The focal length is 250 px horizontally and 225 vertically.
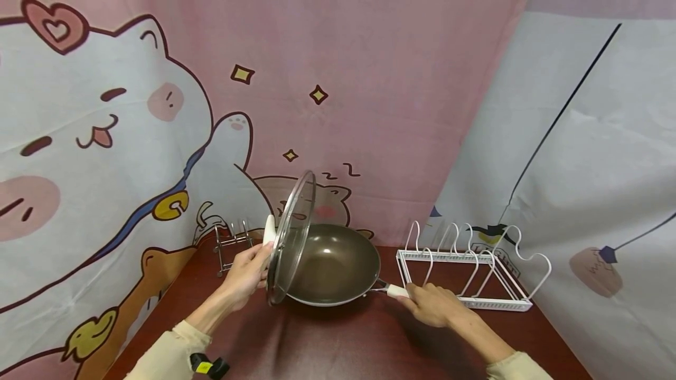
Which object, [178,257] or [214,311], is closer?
[214,311]

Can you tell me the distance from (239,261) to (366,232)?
452 mm

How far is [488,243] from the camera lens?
2.718 ft

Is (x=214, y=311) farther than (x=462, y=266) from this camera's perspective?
No

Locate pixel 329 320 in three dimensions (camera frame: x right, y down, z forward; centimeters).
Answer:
(-0.4, 34.6, 60.2)

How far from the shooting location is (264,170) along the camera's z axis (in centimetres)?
68.4

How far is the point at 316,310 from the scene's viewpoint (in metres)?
0.611

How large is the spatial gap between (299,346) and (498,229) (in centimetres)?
69.6

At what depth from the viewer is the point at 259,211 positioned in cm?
78.4

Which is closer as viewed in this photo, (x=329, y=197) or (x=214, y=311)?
(x=214, y=311)

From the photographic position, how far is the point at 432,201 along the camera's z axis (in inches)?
28.71

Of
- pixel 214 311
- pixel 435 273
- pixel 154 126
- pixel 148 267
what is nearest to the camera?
pixel 214 311

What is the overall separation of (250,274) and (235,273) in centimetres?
2.7

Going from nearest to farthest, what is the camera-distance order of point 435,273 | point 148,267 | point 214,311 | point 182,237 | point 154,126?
point 214,311, point 154,126, point 148,267, point 182,237, point 435,273

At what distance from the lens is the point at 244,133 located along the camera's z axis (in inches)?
24.11

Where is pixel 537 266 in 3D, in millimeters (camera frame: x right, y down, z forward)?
(515, 207, 619)

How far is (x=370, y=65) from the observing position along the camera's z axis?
513 mm

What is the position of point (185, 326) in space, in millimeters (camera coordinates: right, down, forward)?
(-226, 233, 386)

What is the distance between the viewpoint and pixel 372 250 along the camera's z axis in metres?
0.765

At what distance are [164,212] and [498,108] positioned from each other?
83.2 centimetres

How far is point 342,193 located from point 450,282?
1.431 ft

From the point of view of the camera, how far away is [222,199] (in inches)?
30.56

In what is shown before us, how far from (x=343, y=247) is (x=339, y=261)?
0.168 feet
